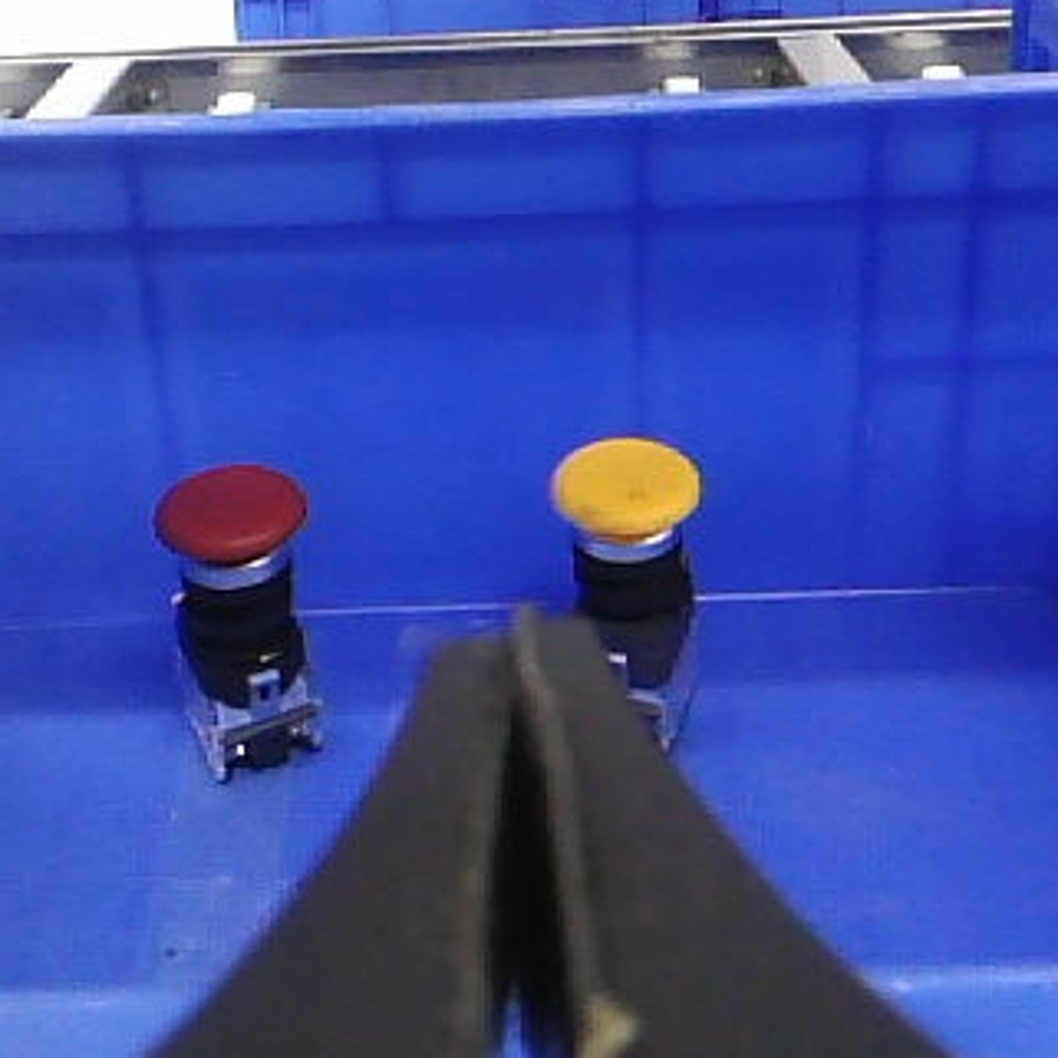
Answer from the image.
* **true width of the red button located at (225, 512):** 1.5 in
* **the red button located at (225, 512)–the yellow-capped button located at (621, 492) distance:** 4.0 in
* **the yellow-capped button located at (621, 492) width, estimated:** 1.5 in
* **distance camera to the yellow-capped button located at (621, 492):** 16.3 in
